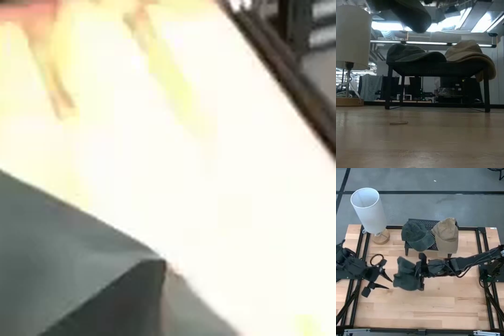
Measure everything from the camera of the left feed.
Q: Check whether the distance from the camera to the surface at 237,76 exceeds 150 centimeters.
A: No.
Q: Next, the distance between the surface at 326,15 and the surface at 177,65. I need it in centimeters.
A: 32.3 centimeters.
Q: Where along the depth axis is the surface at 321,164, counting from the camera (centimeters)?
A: 56.0 centimeters.
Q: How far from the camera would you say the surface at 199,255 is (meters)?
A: 0.504 meters.
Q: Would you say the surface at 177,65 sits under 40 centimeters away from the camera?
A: No.
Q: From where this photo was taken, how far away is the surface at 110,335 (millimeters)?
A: 79 millimeters.
